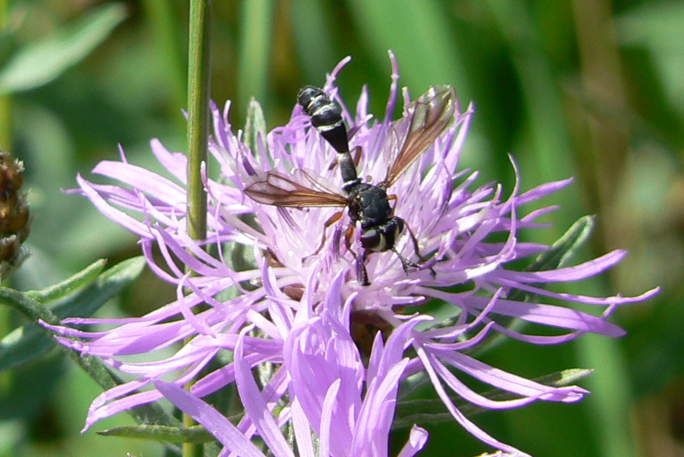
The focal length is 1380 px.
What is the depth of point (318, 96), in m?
0.091
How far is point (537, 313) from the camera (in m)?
0.083
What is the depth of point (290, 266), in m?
0.085
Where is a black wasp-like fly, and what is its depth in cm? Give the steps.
Location: (354, 188)
Edges: (282, 206), (454, 91)
Apparent size = √((454 - 282)² + (206 - 91)²) = 207 px
Real size ≈ 1.3 cm
Distance = focal length · real size / apparent size = 1380 · 1.3 / 207 = 8.7 cm
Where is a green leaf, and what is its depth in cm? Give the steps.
Location: (468, 409)
Edges: (392, 424), (591, 371)
Apparent size = √((591 - 392)² + (424 - 371)²) = 206 px
Real size ≈ 1.1 cm
Distance = focal length · real size / apparent size = 1380 · 1.1 / 206 = 7.4 cm
